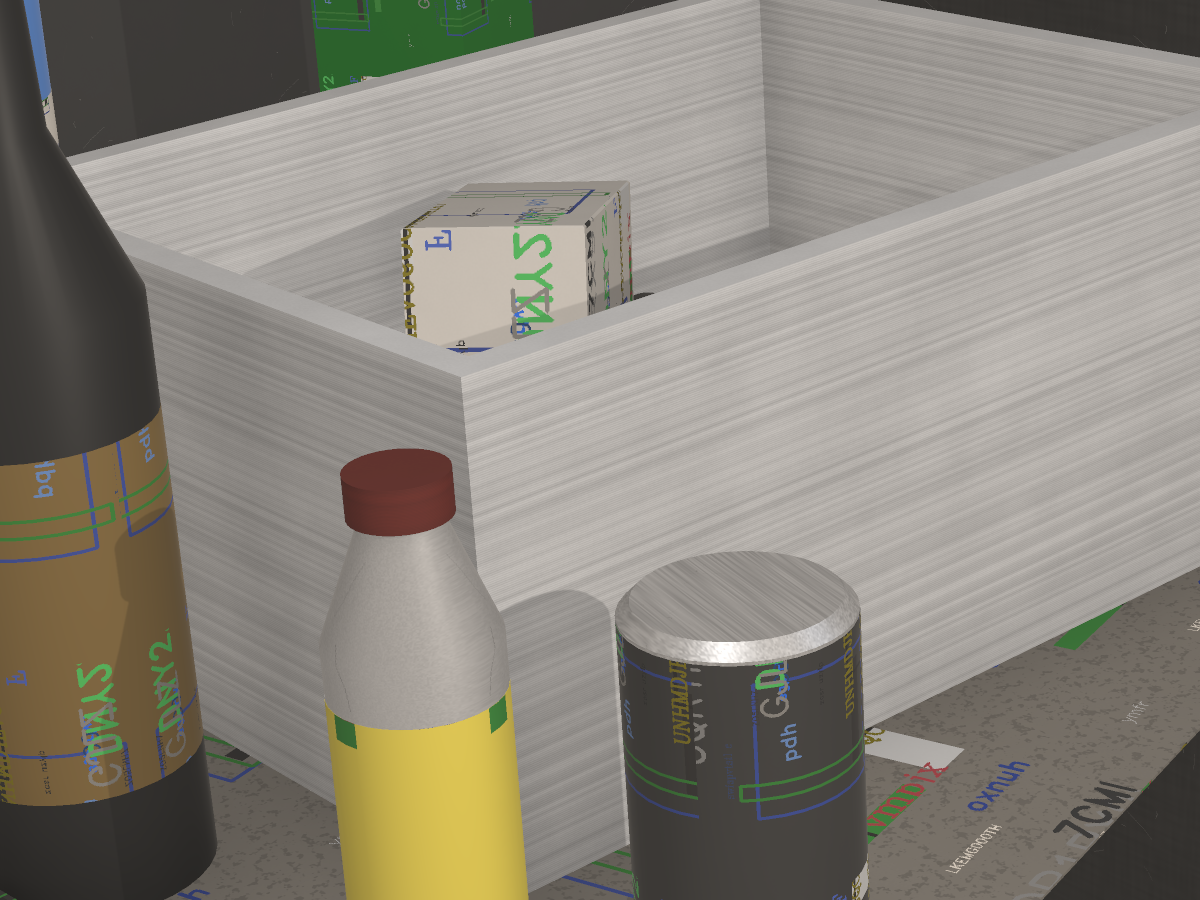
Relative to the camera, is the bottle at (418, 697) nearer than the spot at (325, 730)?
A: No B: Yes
B
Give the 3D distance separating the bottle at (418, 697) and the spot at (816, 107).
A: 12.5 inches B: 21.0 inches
B
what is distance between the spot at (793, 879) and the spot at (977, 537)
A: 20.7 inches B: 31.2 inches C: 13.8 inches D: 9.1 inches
D
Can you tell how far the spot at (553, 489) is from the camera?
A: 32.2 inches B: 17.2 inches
A
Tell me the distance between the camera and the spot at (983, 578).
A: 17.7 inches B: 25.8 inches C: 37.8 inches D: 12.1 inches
C
